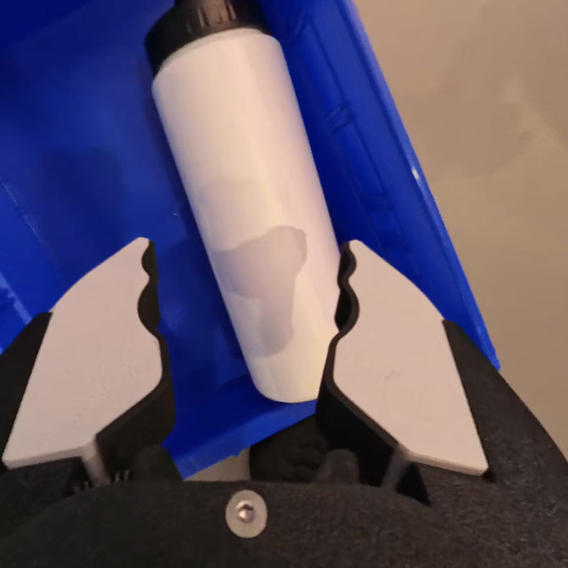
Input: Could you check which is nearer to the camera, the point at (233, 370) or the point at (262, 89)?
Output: the point at (262, 89)
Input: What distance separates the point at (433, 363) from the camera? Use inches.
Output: 3.3 inches
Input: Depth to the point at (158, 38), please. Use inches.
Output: 6.3 inches
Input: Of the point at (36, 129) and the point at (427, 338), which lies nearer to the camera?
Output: the point at (427, 338)
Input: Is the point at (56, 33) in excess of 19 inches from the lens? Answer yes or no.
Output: no
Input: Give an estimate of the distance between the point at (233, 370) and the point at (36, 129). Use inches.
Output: 8.2 inches
